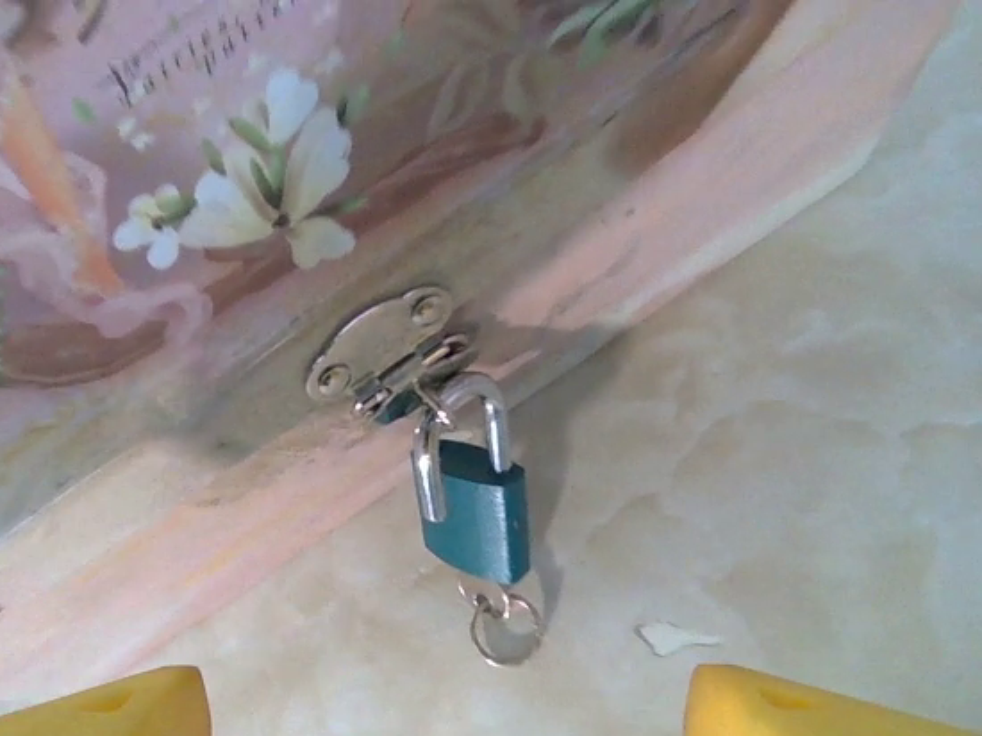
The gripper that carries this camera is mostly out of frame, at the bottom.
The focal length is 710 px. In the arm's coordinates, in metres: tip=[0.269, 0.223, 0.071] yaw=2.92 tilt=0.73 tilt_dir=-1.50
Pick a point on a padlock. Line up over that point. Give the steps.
Padlock: at (472, 490)
Where the gripper would land: (520, 664)
Offset right in the picture ~ -0.002 m
Offset up in the picture ~ 0.033 m
Picture right, in the arm's axes = (cos(yaw), sin(yaw)) = (cos(2.92), sin(2.92)) = (-0.976, 0.220)
Picture up, in the arm's axes = (-sin(yaw), cos(yaw)) = (-0.220, -0.976)
Move = offset right * picture right + offset up * picture up = -0.002 * (-0.976, 0.220) + 0.033 * (-0.220, -0.976) = (-0.005, -0.033) m
New position = tip + move = (0.269, 0.223) + (-0.005, -0.033) = (0.264, 0.190) m
Length of the move = sqrt((-0.005)**2 + (-0.033)**2) = 0.033 m
Lined up before the move (within 0.02 m)? 0.033 >= 0.02, so no
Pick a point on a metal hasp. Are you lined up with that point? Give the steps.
Metal hasp: at (393, 349)
Where the gripper would land: (520, 664)
Offset right in the picture ~ -0.007 m
Offset up in the picture ~ 0.049 m
Picture right, in the arm's axes = (cos(yaw), sin(yaw)) = (cos(2.92), sin(2.92)) = (-0.976, 0.220)
Picture up, in the arm's axes = (-sin(yaw), cos(yaw)) = (-0.220, -0.976)
Move = offset right * picture right + offset up * picture up = -0.007 * (-0.976, 0.220) + 0.049 * (-0.220, -0.976) = (-0.004, -0.049) m
New position = tip + move = (0.269, 0.223) + (-0.004, -0.049) = (0.265, 0.174) m
Length of the move = sqrt((-0.004)**2 + (-0.049)**2) = 0.049 m
Lined up (within 0.02 m)? 0.049 >= 0.02, so no
